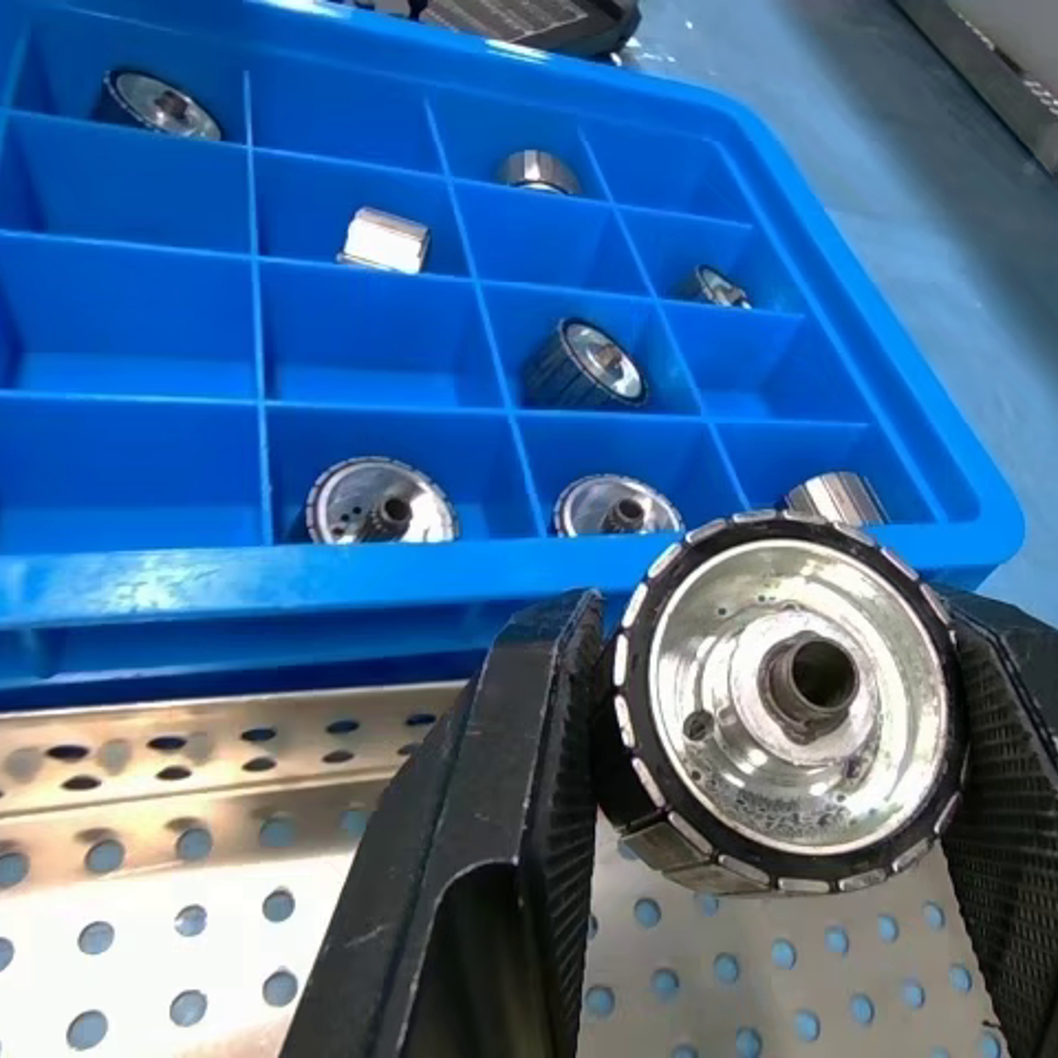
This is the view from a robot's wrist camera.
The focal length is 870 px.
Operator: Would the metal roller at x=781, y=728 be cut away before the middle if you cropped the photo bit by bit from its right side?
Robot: yes
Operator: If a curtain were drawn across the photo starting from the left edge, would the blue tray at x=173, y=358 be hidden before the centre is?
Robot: yes
